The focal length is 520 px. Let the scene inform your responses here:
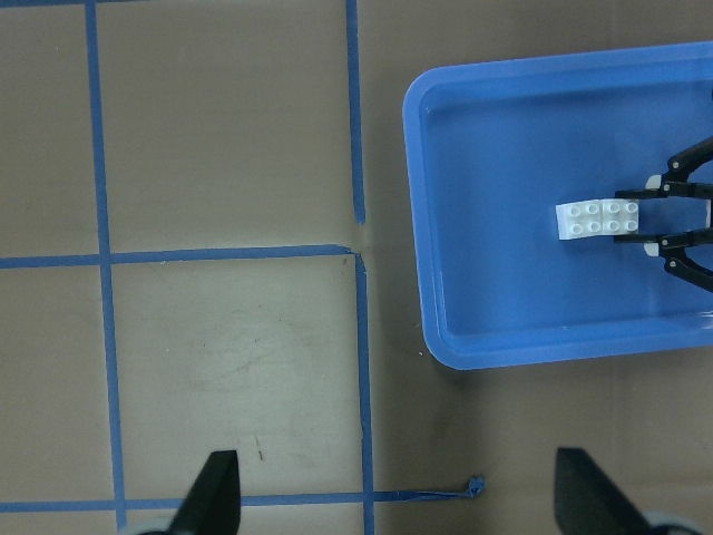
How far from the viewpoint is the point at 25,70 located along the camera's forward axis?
48.0cm

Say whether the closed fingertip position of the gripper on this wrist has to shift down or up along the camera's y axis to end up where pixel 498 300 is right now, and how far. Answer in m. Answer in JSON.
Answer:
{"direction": "up", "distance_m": 0.028}

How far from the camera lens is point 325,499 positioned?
19.73 inches

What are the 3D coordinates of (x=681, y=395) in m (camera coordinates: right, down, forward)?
(0.308, 0.120, 0.494)

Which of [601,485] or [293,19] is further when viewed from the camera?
[293,19]

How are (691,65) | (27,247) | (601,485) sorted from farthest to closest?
(27,247) > (691,65) > (601,485)

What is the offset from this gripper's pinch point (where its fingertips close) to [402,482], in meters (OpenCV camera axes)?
(0.030, 0.148, 0.341)

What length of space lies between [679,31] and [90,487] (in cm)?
70.5

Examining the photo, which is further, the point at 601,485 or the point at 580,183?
the point at 580,183

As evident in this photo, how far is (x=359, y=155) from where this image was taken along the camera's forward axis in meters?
0.483

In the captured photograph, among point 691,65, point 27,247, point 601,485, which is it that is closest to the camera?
point 601,485

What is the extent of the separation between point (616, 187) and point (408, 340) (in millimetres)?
241

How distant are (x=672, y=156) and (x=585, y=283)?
0.142 meters

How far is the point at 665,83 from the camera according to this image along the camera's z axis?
18.69 inches

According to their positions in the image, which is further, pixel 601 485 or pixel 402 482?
pixel 402 482

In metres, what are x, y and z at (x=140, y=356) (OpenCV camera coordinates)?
(-0.209, 0.083, 0.495)

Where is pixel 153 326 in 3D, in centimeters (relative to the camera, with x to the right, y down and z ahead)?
(-19.7, 5.4, 49.3)

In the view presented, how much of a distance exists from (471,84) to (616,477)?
1.302 feet

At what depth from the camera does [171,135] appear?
0.483m

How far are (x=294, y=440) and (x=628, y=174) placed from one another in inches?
15.90

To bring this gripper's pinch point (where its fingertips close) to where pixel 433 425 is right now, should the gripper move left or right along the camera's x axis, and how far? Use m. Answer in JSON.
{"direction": "right", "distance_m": 0.059}

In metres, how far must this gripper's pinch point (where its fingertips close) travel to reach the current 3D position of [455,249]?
0.344

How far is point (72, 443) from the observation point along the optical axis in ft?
1.640

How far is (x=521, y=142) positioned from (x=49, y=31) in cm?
45.1

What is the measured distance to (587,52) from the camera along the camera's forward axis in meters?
0.444

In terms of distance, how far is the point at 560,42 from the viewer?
0.476 metres

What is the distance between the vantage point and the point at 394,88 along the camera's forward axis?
0.479 meters
